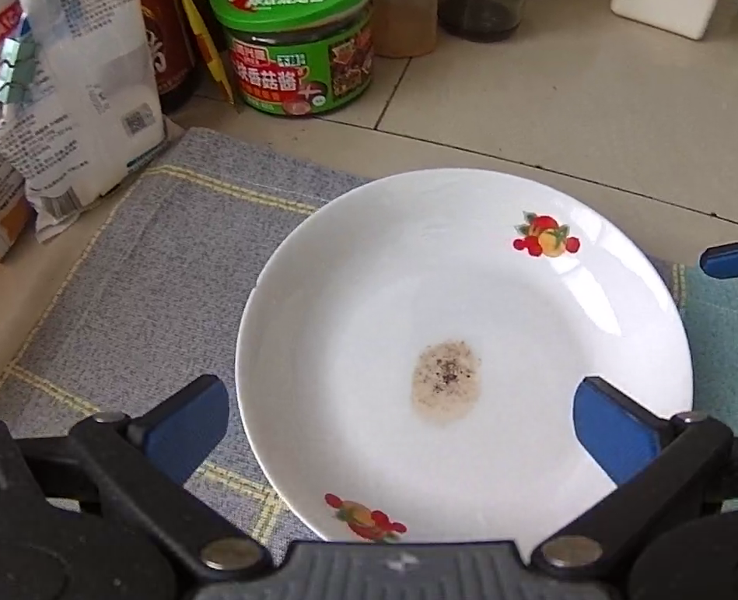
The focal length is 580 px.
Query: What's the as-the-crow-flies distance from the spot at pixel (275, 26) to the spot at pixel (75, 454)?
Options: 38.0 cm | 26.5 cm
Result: 26.5 cm
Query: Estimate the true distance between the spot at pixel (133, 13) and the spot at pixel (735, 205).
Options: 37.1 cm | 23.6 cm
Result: 37.1 cm
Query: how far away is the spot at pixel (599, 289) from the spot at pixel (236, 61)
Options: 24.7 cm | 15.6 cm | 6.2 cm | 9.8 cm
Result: 24.7 cm
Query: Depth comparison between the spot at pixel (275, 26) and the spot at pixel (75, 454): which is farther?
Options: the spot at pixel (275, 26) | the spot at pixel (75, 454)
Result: the spot at pixel (275, 26)
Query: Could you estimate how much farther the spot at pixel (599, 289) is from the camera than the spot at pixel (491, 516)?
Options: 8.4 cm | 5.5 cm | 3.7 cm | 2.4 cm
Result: 3.7 cm
